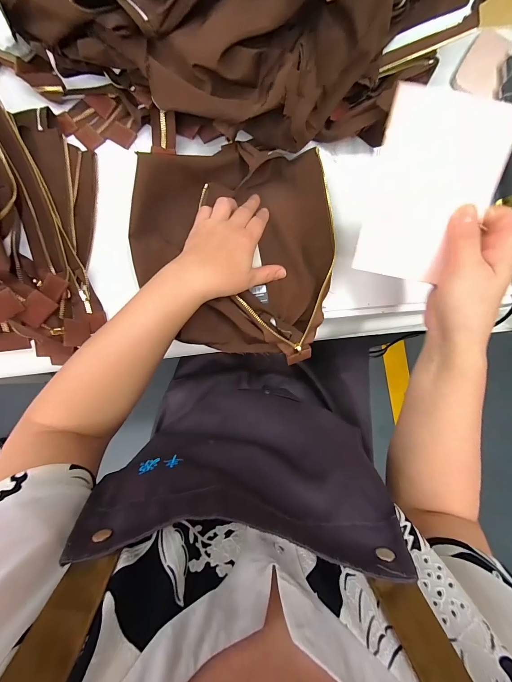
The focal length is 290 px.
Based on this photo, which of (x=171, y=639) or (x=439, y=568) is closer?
(x=171, y=639)

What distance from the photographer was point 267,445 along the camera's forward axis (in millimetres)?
298

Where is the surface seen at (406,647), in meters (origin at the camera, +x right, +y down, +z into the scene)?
(0.084, 0.171, 0.160)

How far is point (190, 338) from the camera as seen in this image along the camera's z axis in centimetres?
35.8

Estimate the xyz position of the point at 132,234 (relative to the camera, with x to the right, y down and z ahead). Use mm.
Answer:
(-143, -123, 332)

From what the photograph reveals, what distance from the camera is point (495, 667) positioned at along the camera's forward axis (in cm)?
15.5

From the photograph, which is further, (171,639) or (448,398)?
(448,398)

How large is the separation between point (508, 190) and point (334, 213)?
0.783 ft

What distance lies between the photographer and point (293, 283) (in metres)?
0.384

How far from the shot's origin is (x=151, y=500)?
0.732 feet

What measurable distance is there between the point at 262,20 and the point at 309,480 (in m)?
0.447

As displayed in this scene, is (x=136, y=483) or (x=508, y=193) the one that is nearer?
(x=136, y=483)

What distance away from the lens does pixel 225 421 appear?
1.182ft

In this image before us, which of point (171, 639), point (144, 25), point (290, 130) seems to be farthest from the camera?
point (290, 130)

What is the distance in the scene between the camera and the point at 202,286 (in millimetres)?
302

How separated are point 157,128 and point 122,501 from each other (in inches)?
17.60

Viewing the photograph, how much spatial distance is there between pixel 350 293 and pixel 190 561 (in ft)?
1.097

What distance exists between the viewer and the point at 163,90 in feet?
1.046

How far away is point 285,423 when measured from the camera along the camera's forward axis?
331 mm

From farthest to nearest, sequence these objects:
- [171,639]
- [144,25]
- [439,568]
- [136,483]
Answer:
1. [144,25]
2. [136,483]
3. [439,568]
4. [171,639]

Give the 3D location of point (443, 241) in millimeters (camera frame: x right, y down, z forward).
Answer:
(176, -93, 269)

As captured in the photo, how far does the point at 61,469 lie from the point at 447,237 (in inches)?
15.54

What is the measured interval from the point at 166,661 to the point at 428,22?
2.191 ft
